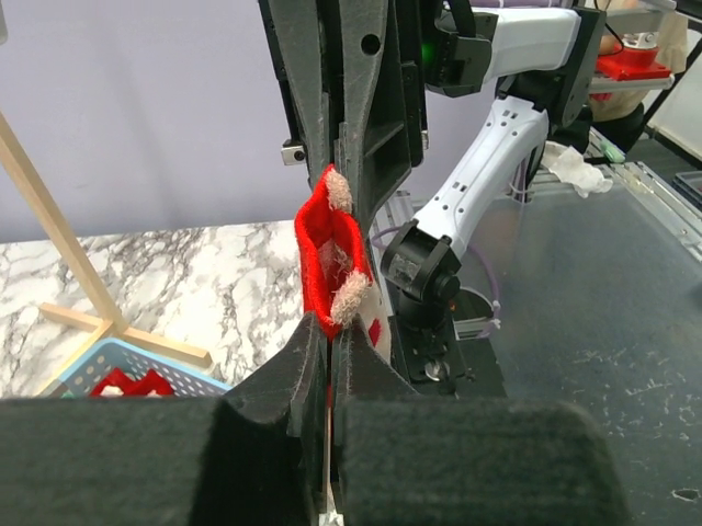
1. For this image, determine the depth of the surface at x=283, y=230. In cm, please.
It's roughly 75.2 centimetres from the lens.
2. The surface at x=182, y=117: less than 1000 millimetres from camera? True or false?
true
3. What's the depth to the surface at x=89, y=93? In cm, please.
Depth: 63.1 centimetres.
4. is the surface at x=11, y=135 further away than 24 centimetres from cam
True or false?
true
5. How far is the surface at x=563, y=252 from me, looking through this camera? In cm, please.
The camera is 69.2 centimetres from the surface at x=563, y=252.
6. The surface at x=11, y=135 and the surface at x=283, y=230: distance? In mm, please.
417 millimetres or so.
